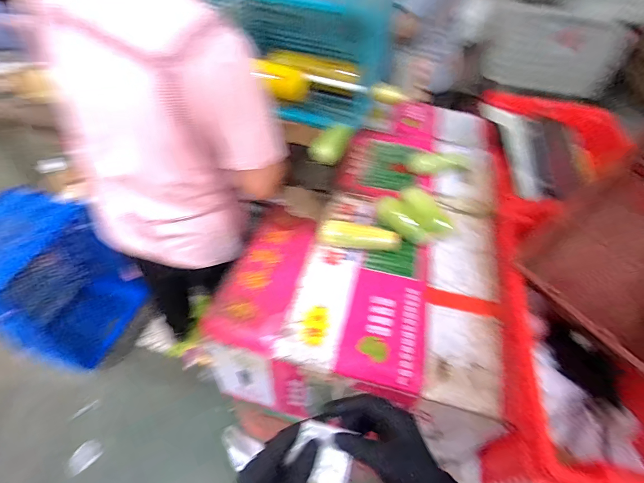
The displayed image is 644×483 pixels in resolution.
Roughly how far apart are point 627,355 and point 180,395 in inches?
66.42

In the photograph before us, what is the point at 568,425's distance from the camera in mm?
797

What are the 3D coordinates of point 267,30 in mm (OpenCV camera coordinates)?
(-206, -799, 1307)

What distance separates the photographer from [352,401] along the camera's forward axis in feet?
1.12

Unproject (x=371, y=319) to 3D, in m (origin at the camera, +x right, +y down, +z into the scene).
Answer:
(0.102, 0.158, 0.694)

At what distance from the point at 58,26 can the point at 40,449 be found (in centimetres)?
147.7

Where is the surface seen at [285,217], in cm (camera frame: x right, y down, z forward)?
(-9.4, -6.0, 88.2)

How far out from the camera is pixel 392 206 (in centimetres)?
88.9

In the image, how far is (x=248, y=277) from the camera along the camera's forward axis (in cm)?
75.9

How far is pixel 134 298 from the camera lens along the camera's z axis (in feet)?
5.10

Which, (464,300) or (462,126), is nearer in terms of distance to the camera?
(464,300)

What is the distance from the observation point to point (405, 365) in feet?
2.08

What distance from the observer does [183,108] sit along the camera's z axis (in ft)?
1.97

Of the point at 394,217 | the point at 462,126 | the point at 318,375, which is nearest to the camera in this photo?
the point at 318,375

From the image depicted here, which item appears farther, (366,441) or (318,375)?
(318,375)

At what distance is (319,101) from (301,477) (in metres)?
1.06

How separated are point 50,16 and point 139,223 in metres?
0.38

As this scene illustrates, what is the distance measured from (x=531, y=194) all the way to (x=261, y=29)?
3.650 ft

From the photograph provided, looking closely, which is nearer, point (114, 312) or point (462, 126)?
point (462, 126)

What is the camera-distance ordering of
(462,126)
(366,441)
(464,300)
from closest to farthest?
(366,441) → (464,300) → (462,126)

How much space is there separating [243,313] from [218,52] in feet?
1.55

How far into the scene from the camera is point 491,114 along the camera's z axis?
3.384 feet

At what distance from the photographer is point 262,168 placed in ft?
2.41
